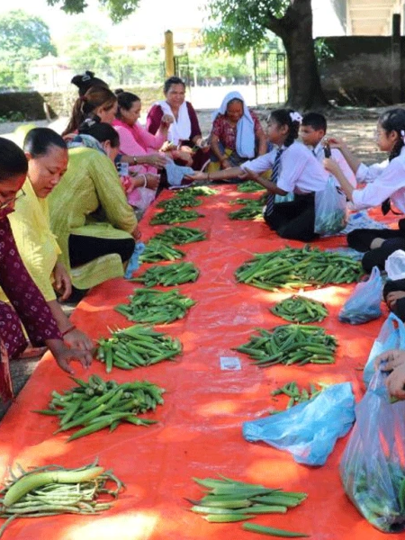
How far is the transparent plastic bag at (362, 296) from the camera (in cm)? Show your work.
Edges: (379, 270), (342, 322)
Real size ≈ 36.8 cm
Size in pixels = √((379 - 342)² + (322 - 270)²) = 64 px
Focal length ≈ 700 px
Depth = focal length · real size / size in pixels = 700 · 36.8 / 64 = 402.5 cm
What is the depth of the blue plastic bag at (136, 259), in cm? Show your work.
Edges: (143, 242), (128, 278)
Real size ≈ 29.3 cm
Size in pixels = √((143 - 128)² + (278 - 242)²) = 39 px
Depth = focal length · real size / size in pixels = 700 · 29.3 / 39 = 525.9 cm
